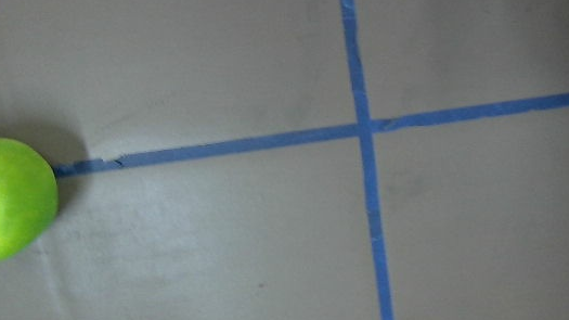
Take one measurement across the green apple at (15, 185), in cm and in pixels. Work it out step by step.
Real span ~ 7.6 cm
Edge pixels: (15, 140), (15, 253)
Apparent span = 253 - 140 = 113 px
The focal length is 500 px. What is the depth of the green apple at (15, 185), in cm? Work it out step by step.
Depth = focal length * real span / apparent span = 500 * 7.6 / 113 = 33.6 cm
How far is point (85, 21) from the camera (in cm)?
33.9
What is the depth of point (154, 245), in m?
0.377
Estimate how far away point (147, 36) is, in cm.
34.3
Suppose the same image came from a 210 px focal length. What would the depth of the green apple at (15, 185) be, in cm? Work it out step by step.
Depth = focal length * real span / apparent span = 210 * 7.6 / 113 = 14.1 cm
